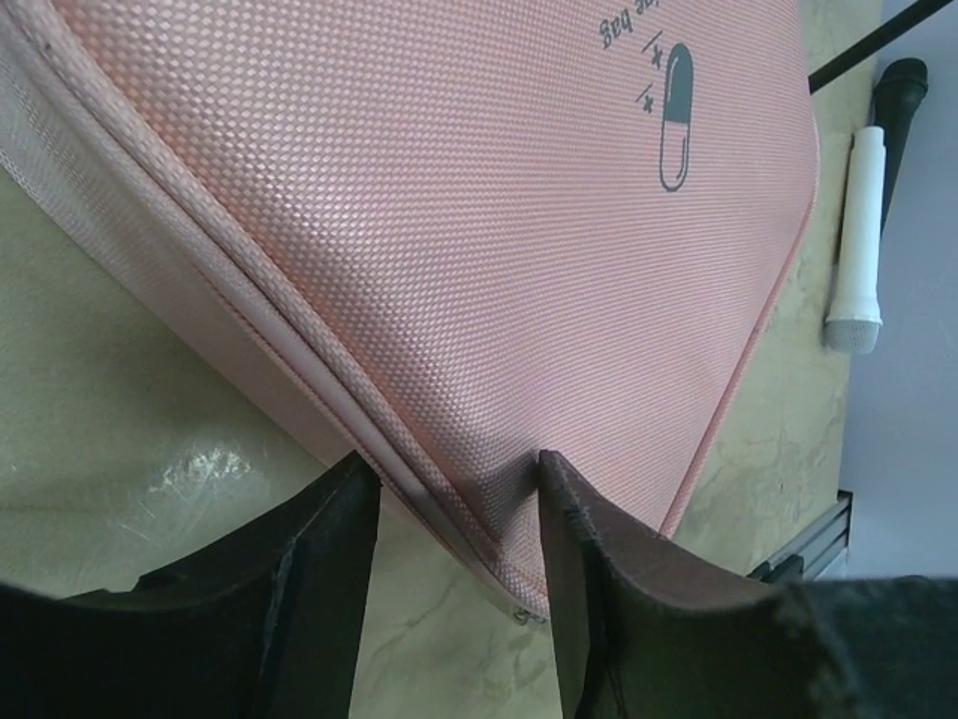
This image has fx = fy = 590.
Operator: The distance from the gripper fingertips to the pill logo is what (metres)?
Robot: 0.126 m.
